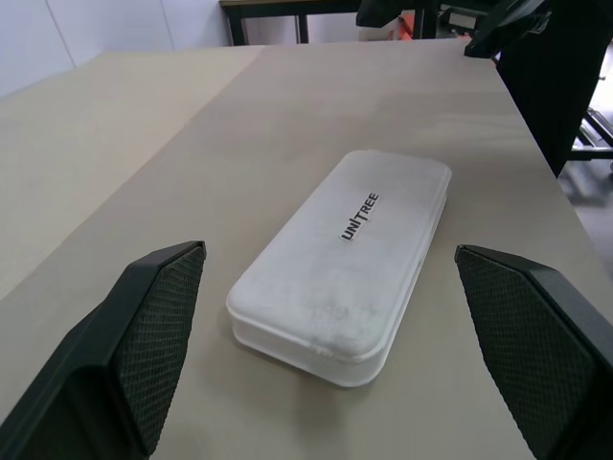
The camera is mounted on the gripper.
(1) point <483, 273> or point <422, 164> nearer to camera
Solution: point <483, 273>
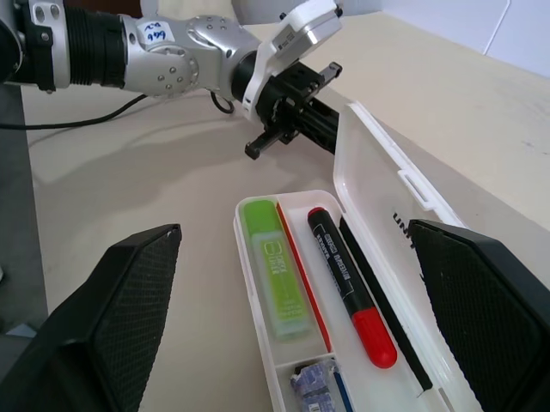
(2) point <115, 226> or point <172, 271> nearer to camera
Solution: point <172, 271>
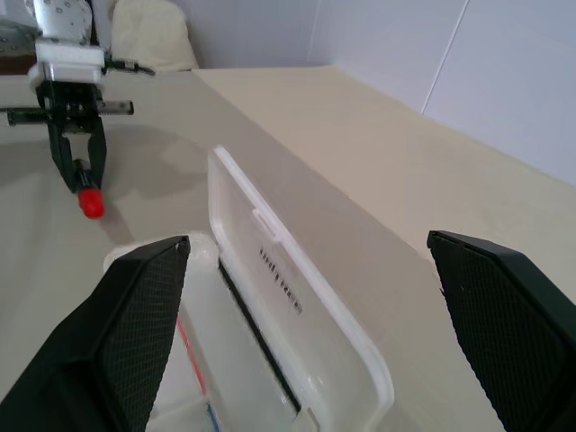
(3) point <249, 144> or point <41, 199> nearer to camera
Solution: point <41, 199>
